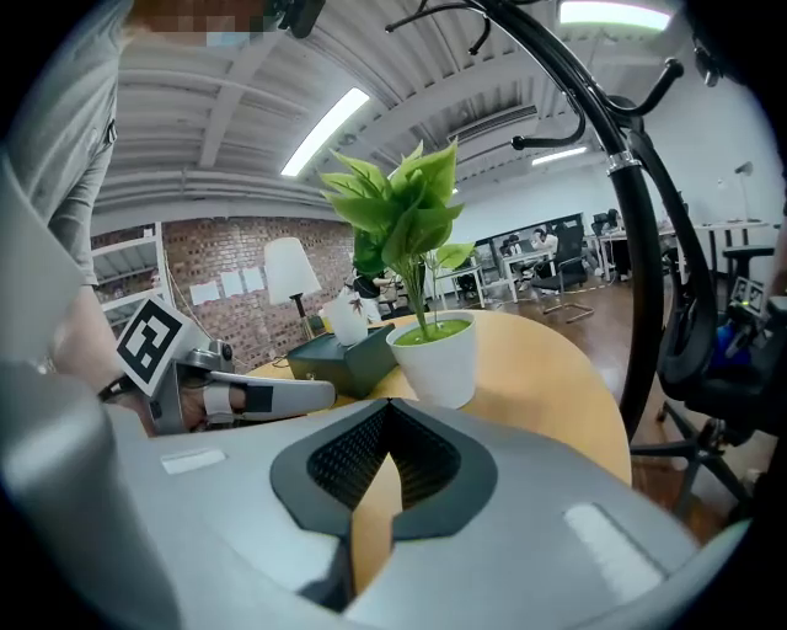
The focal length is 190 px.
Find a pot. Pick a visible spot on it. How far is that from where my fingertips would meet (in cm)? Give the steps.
Where the fingertips would meet: at (376, 394), depth ≈ 10.7 cm
Pot: at (434, 358), depth ≈ 18.1 cm
Ahead = object depth − fingertip depth = 18.1 − 10.7 = 7.4 cm
Right of the fingertips ≈ 5.3 cm
Down from the fingertips ≈ -0.1 cm
Straight-line distance = √(ahead² + right² + down²) = √(7.4² + 5.3² + (-0.1)²) = 9.1 cm
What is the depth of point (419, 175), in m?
0.135
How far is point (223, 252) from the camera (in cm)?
178.6
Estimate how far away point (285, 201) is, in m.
2.532
